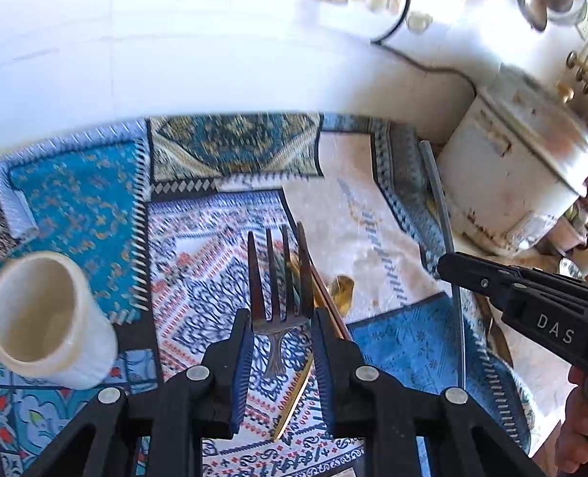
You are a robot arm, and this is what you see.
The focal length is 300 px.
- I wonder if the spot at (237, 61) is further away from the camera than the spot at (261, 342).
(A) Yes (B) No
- A
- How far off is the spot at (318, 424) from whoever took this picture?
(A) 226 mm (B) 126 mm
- A
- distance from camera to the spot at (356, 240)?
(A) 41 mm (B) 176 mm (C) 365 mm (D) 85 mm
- C
